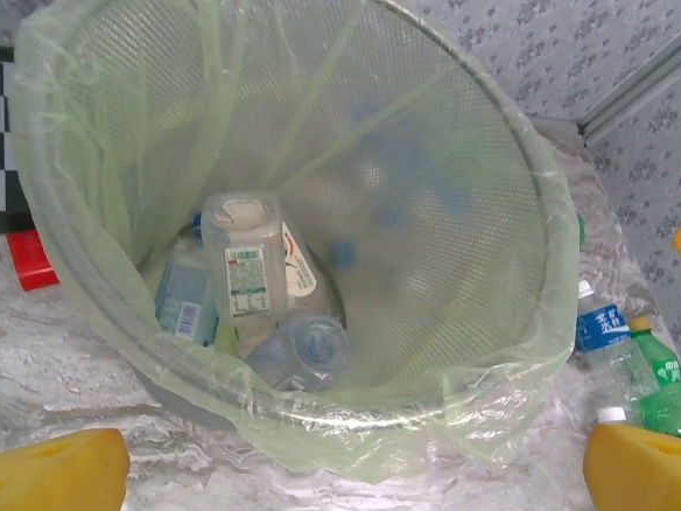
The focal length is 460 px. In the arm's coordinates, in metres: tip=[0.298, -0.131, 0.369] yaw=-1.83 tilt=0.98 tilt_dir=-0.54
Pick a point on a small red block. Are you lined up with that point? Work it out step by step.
Small red block: pixel (34, 260)
Where the gripper would land if it went straight down: (193, 498)
Error right in the picture ≈ -0.163 m
Error up in the picture ≈ 0.182 m
Picture right, in the arm's axes = (cos(yaw), sin(yaw)) = (cos(-1.83), sin(-1.83)) = (-0.256, -0.967)
Picture up, in the arm's axes = (-sin(yaw), cos(yaw)) = (0.967, -0.256)
Move = error right × picture right + error up × picture up = -0.163 × (-0.256, -0.967) + 0.182 × (0.967, -0.256) = (0.218, 0.111) m
Target = tip + move = (0.298, -0.131) + (0.218, 0.111) = (0.516, -0.020) m
Length of the move = √(0.218² + 0.111²) = 0.245 m
Lined up (within 0.02 m)? 0.245 ≥ 0.02, so no
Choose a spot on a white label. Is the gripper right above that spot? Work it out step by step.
White label: pixel (254, 275)
Where the gripper would land if it went straight down: (193, 498)
Error right in the picture ≈ 0.010 m
Error up in the picture ≈ 0.146 m
Picture right, in the arm's axes = (cos(yaw), sin(yaw)) = (cos(-1.83), sin(-1.83)) = (-0.256, -0.967)
Picture up, in the arm's axes = (-sin(yaw), cos(yaw)) = (0.967, -0.256)
Move = error right × picture right + error up × picture up = 0.010 × (-0.256, -0.967) + 0.146 × (0.967, -0.256) = (0.139, -0.047) m
Target = tip + move = (0.298, -0.131) + (0.139, -0.047) = (0.437, -0.178) m
Length of the move = √(0.139² + (-0.047)²) = 0.147 m
Lined up (within 0.02 m)? 0.147 ≥ 0.02, so no
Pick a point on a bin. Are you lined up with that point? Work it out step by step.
Bin: pixel (458, 235)
Where the gripper would land if it went straight down: (193, 498)
Error right in the picture ≈ 0.138 m
Error up in the picture ≈ 0.168 m
Picture right, in the arm's axes = (cos(yaw), sin(yaw)) = (cos(-1.83), sin(-1.83)) = (-0.256, -0.967)
Picture up, in the arm's axes = (-sin(yaw), cos(yaw)) = (0.967, -0.256)
Move = error right × picture right + error up × picture up = 0.138 × (-0.256, -0.967) + 0.168 × (0.967, -0.256) = (0.127, -0.176) m
Target = tip + move = (0.298, -0.131) + (0.127, -0.176) = (0.425, -0.307) m
Length of the move = √(0.127² + (-0.176)²) = 0.217 m
Lined up (within 0.02 m)? 0.217 ≥ 0.02, so no
